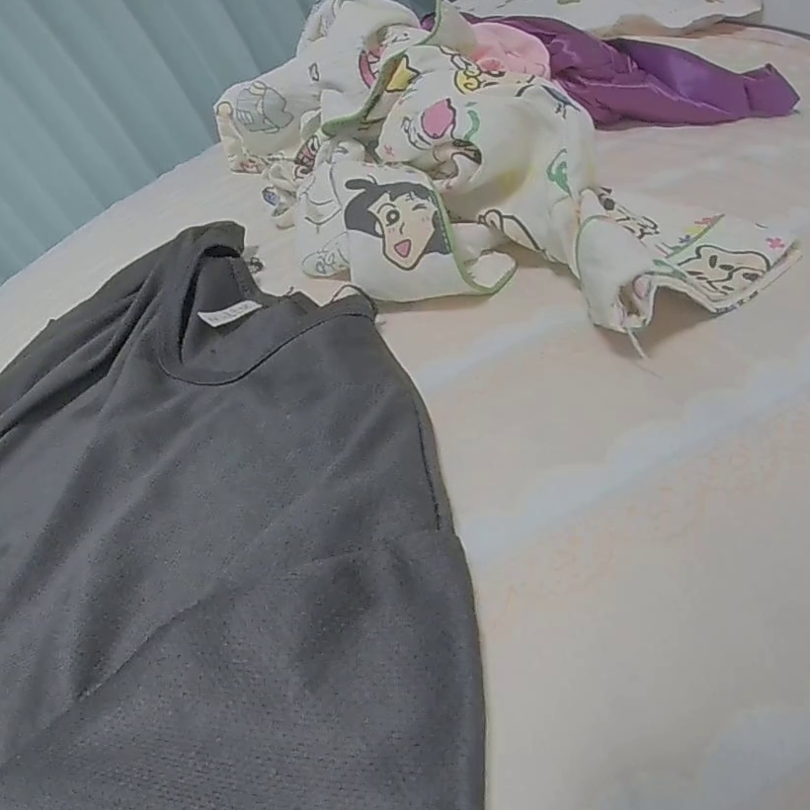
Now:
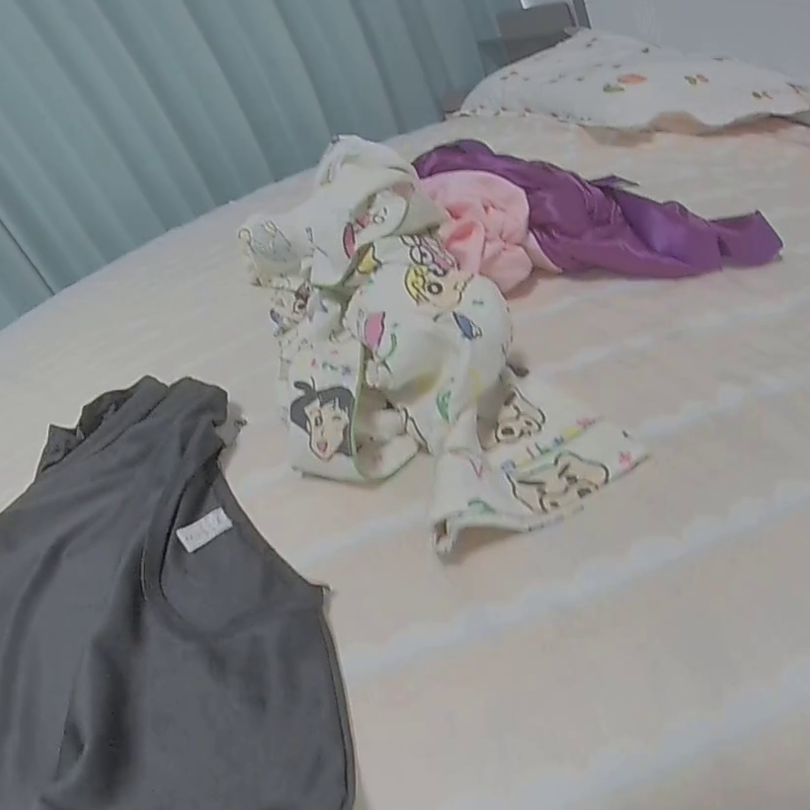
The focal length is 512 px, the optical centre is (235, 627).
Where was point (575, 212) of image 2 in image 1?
[596, 58]
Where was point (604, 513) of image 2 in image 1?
[782, 296]
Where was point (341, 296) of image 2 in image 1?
[368, 126]
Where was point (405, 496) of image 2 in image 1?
[526, 304]
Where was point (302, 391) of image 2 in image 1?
[360, 190]
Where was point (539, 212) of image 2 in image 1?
[560, 58]
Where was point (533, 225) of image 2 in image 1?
[556, 72]
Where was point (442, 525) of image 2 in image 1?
[626, 293]
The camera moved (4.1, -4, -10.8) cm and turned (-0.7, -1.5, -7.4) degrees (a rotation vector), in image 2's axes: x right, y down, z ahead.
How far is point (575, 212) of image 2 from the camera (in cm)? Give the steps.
In image 1: (596, 58)
Lens distortion: too large to triangulate
Depth by eye ~ 27.3 cm
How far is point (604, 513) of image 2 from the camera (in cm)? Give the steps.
In image 1: (782, 296)
Lens distortion: too large to triangulate
Depth by eye ~ 20.5 cm
